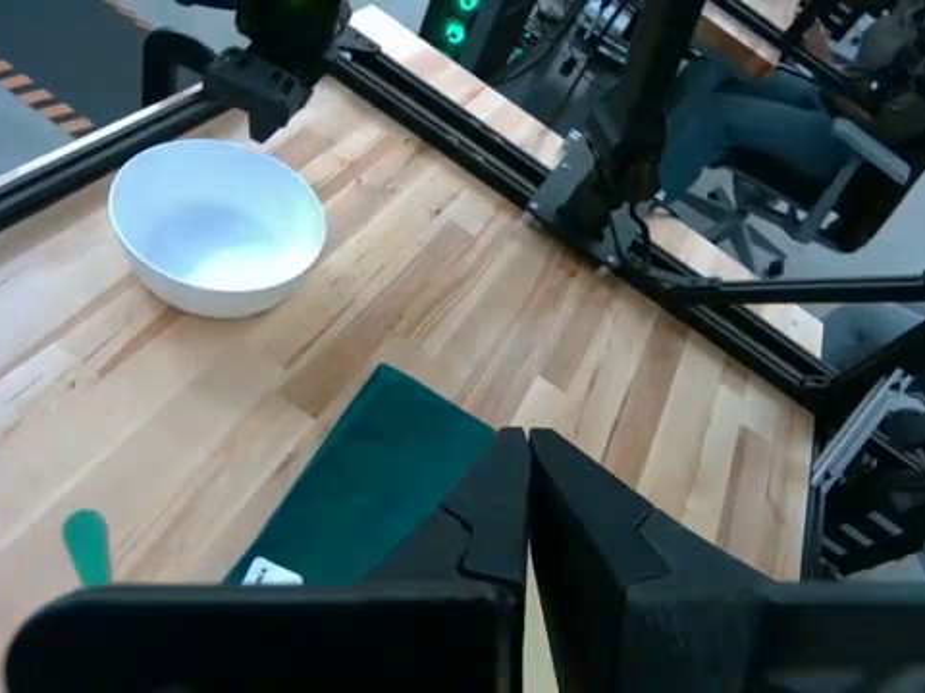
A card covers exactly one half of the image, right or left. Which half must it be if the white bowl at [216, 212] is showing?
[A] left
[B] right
[B]
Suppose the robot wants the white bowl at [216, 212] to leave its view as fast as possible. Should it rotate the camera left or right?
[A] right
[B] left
[A]
